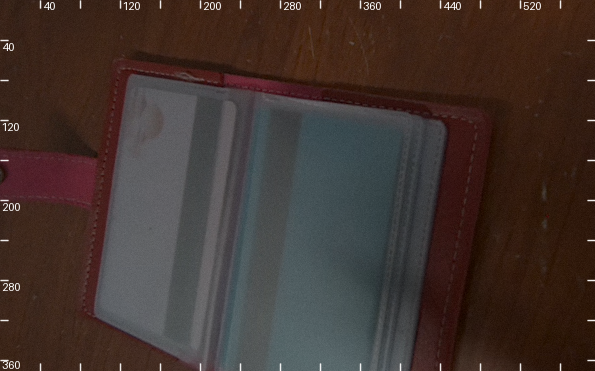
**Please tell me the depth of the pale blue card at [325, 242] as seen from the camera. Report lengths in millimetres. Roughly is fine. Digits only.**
146

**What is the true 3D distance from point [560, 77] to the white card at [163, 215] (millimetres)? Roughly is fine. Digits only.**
146

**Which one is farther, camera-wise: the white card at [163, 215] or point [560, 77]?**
white card at [163, 215]

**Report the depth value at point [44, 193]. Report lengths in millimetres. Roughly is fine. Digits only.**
217

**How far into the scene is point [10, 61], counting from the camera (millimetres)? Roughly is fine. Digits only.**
258

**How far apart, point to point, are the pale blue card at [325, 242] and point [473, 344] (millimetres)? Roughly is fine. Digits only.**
53

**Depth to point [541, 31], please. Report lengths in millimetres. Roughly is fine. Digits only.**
119

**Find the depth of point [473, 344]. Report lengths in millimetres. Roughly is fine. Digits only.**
132

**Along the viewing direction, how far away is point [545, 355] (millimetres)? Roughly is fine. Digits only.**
121

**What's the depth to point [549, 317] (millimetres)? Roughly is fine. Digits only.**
120

